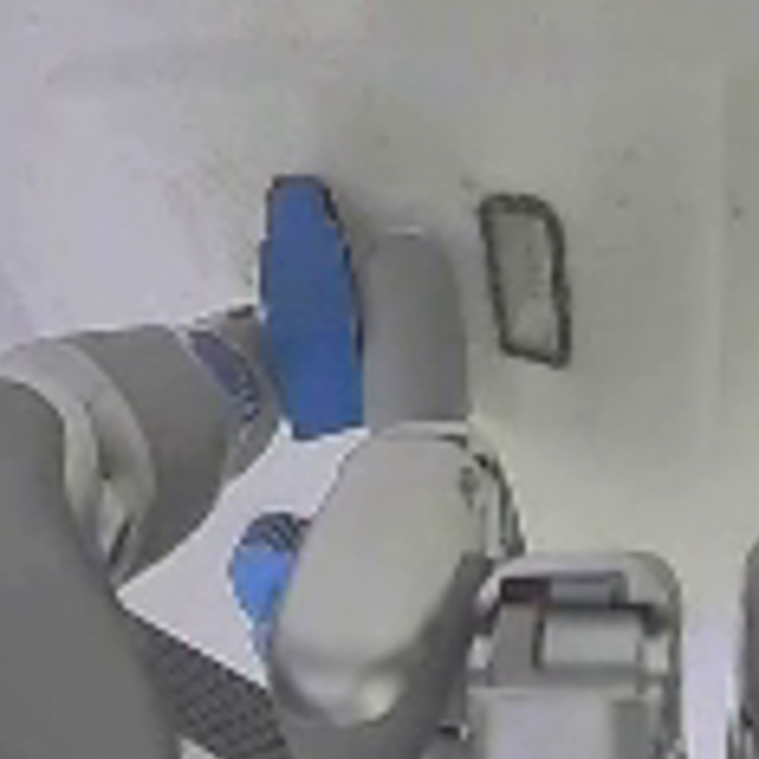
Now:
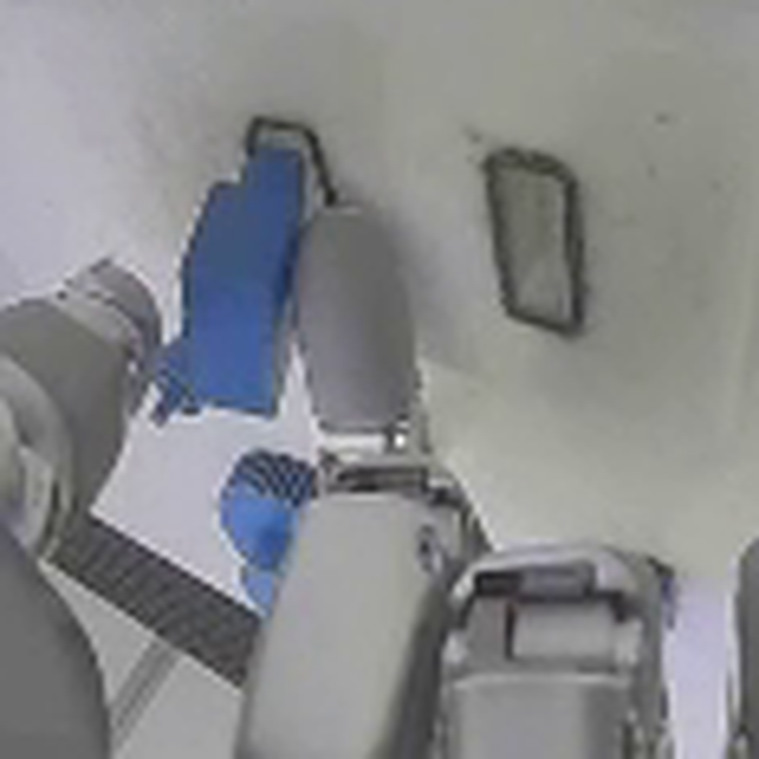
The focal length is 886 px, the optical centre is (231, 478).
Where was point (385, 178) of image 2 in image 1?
[393, 228]
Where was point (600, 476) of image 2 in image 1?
[590, 505]
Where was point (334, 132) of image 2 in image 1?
[345, 188]
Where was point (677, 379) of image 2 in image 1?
[655, 402]
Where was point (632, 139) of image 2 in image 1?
[605, 181]
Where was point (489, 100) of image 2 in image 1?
[482, 151]
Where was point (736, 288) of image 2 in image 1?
[701, 311]
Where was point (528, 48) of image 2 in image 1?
[514, 106]
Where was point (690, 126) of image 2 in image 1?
[654, 166]
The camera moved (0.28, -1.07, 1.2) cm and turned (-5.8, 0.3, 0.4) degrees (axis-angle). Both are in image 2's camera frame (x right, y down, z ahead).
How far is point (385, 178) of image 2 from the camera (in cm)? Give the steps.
In image 1: (393, 228)
Lens distortion: too large to triangulate
Estimated depth ≈ 11.2 cm
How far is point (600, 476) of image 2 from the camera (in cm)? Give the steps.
In image 1: (590, 505)
Lens distortion: too large to triangulate
Estimated depth ≈ 12.9 cm
